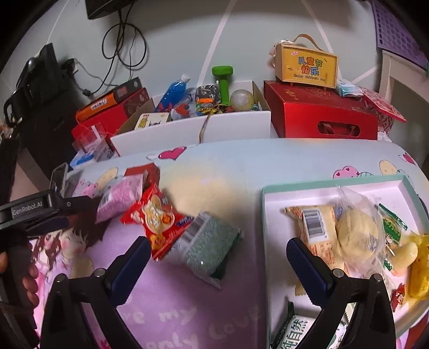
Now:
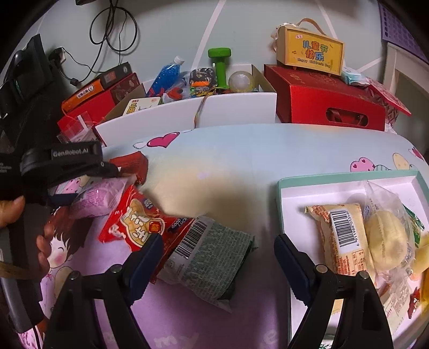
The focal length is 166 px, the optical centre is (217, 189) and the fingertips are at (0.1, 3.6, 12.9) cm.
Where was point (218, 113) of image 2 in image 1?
[220, 130]
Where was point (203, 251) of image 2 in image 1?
[202, 238]
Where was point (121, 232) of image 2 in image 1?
[141, 218]
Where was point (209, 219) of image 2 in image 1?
[207, 215]
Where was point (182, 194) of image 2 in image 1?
[188, 197]
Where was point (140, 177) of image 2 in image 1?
[154, 182]
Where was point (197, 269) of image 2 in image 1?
[196, 252]
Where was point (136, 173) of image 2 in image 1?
[150, 180]
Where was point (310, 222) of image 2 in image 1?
[289, 219]
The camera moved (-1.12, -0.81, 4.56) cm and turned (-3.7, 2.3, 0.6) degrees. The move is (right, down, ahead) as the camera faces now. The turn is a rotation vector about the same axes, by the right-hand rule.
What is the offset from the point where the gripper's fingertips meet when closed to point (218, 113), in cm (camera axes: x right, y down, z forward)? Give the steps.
Same point in image 1: (220, 130)
Lens distortion: small
Without the rotation = (220, 130) rotated by (3.7, -2.3, -0.6) degrees = (213, 118)
Shift in x = 213 - 218 = -5 px, too small to triangulate
Estimated depth ~ 28.1 cm
Right of the camera ~ 0.3 cm
Down from the camera ~ -13.9 cm
From the fingertips = (right, down, depth) - fingertips = (0.3, -13.9, 28.1) - (0.1, 3.6, 12.9) = (0.2, -17.5, 15.2) cm
Between the fingers? no
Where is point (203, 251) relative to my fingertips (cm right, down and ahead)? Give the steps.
Same point in image 1: (202, 238)
Lens distortion: small
Without the rotation = (202, 238) rotated by (3.7, -2.3, -0.6) degrees = (196, 227)
Shift in y = 227 - 251 = -24 px
Pixels from centre = 227 - 189 = 38 px
Depth = (focal length * move down - pixels from centre * move ahead) / shift = (166 * (-0.81) - 38 * 4.56) / (-24) = (-134.46 - 173.28) / (-24) = -307.74 / (-24) = 12.8 cm
Right of the camera ~ -1.1 cm
Down from the camera ~ 5.0 cm
From the fingertips = (right, down, depth) - fingertips = (-1.1, 5.0, 12.8) - (0.1, 3.6, 12.9) = (-1.2, 1.4, -0.1) cm
Between the fingers? maybe
